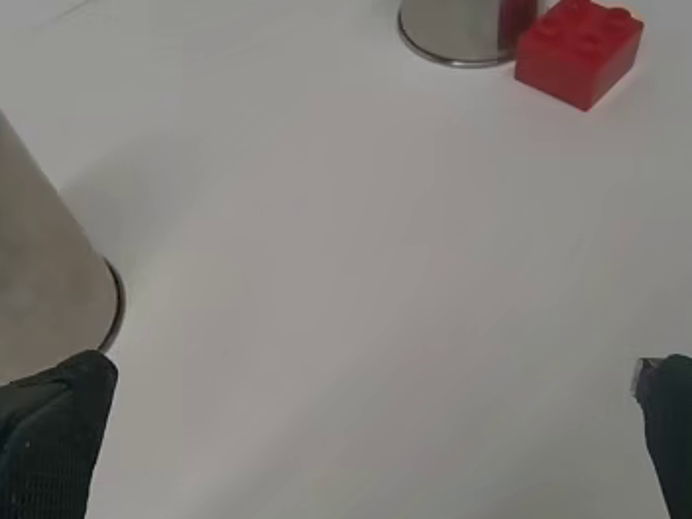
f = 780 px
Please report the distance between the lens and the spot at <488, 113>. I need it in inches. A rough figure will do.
11 inches
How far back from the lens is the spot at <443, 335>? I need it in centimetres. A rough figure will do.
23 centimetres
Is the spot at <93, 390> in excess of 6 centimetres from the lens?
yes
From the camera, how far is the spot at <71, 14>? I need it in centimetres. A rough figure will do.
35 centimetres
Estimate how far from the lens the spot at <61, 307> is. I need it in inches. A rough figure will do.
9 inches
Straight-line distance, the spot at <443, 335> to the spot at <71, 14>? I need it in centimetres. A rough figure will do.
23 centimetres
